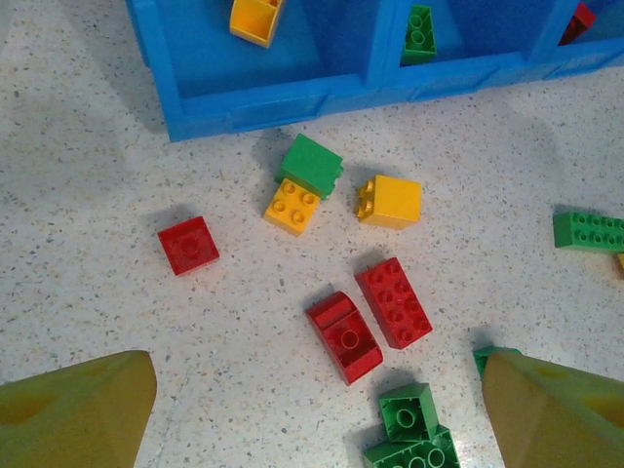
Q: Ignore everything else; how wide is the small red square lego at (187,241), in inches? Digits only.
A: 1.2
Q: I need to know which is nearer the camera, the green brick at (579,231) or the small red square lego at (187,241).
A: small red square lego
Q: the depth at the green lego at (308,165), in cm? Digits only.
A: 27.9
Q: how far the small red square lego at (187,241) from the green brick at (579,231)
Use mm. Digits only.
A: 336
